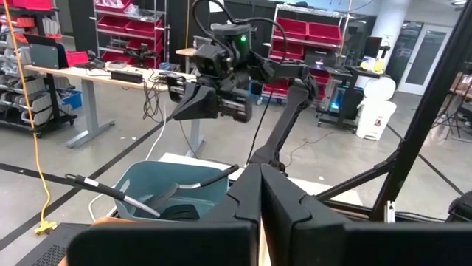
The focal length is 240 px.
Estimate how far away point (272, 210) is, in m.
0.078
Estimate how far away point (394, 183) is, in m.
0.665
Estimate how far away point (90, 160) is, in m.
2.318
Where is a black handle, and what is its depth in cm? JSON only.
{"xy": [85, 182], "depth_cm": 49.5}
